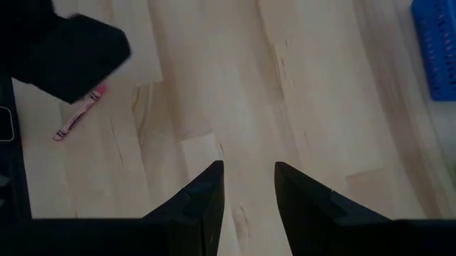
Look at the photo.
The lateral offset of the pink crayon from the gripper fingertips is 18.4 cm left.
